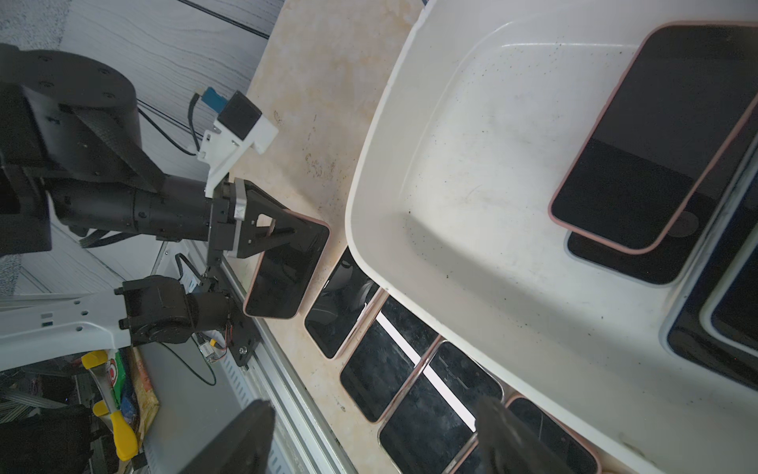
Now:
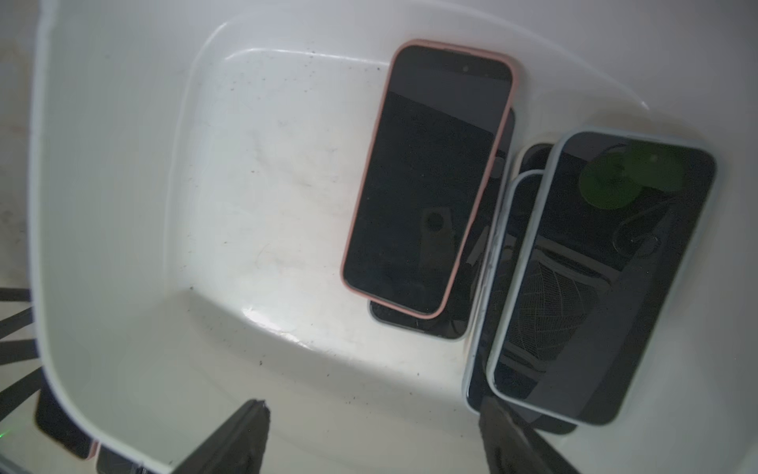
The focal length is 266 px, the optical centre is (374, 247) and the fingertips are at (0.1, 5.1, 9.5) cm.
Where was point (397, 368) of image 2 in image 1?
[580, 307]
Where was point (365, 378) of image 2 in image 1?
[542, 309]
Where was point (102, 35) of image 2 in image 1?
[440, 30]
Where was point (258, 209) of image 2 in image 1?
[479, 159]
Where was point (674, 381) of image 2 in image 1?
out of view
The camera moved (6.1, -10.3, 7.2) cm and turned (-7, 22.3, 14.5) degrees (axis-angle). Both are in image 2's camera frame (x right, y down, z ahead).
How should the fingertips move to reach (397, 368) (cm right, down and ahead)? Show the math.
Same point in image 1: (580, 307)
Lens distortion: small
With the camera's turn undone = (580, 307) rotated by (7, -22.3, -14.5) degrees = (450, 234)
Shift in y = 234 − 368 = -134 px
Pixels from centre = 234 − 247 = -13 px
Depth = (focal length × move down − pixels from centre × move ahead) ÷ shift = (266 × (-10.3) − (-13) × 7.2) ÷ (-134) = (-2739.8 − (-93.6)) ÷ (-134) = -2646.2 ÷ (-134) = 19.7 cm
Right of the camera ≈ 1.7 cm
Down from the camera ≈ 8.4 cm
From the fingertips = (right, down, depth) − fingertips = (1.7, 8.4, 19.7) − (0.1, 5.1, 9.5) = (1.6, 3.3, 10.2) cm
Between the fingers? no
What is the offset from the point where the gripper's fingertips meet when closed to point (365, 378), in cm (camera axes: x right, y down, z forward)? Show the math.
Same point in image 1: (542, 309)
Lens distortion: small
With the camera's turn undone = (542, 309) rotated by (7, -22.3, -14.5) degrees = (425, 244)
Shift in y = 244 − 378 = -134 px
Pixels from centre = 244 − 247 = -3 px
Depth = (focal length × move down − pixels from centre × move ahead) ÷ shift = (266 × (-10.3) − (-3) × 7.2) ÷ (-134) = (-2739.8 − (-21.6)) ÷ (-134) = -2718.2 ÷ (-134) = 20.3 cm
Right of the camera ≈ -0.7 cm
Down from the camera ≈ 9.3 cm
From the fingertips = (right, down, depth) − fingertips = (-0.7, 9.3, 20.3) − (0.1, 5.1, 9.5) = (-0.8, 4.2, 10.8) cm
Between the fingers? no
